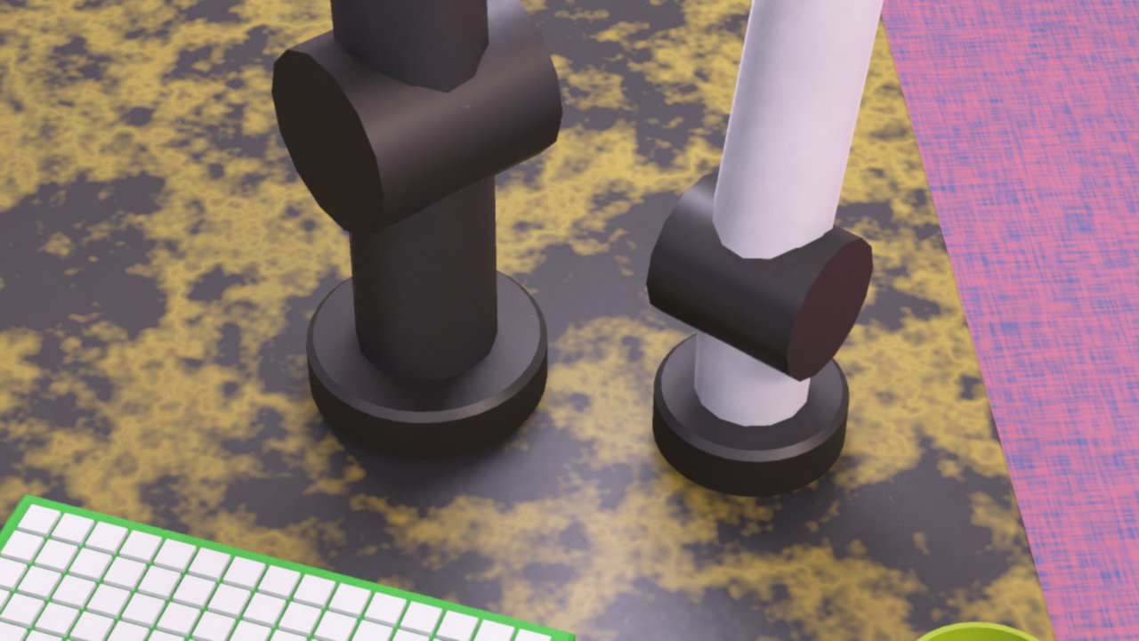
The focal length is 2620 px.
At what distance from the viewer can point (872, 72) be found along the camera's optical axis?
5.397ft

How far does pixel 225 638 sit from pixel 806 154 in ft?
1.215

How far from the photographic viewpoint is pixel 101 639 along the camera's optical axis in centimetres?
128.6

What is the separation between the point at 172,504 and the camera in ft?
4.509

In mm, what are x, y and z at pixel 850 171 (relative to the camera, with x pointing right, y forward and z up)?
(169, 1575, 90)

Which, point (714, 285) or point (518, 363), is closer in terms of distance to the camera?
point (714, 285)

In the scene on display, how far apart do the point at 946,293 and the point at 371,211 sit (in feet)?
1.256

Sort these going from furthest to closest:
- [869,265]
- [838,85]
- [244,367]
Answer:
[244,367]
[869,265]
[838,85]

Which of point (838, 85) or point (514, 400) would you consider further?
point (514, 400)

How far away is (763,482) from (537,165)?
300 millimetres

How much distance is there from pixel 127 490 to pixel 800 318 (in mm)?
370

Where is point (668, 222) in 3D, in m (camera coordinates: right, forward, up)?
(0.050, 1.320, 0.050)

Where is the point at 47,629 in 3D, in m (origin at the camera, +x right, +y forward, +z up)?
(-0.257, 1.291, -0.152)

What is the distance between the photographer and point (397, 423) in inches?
54.23

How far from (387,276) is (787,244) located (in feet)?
0.686

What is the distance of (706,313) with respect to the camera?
1.317 meters

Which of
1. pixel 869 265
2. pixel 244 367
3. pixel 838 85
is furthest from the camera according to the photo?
pixel 244 367

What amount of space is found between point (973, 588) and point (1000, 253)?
114.4 cm

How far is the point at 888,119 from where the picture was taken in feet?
5.285

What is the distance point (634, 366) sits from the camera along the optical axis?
145.2cm

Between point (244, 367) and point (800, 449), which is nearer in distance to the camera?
point (800, 449)

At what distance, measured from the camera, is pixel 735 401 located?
1360mm

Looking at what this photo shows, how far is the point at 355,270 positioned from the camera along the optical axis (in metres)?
1.367
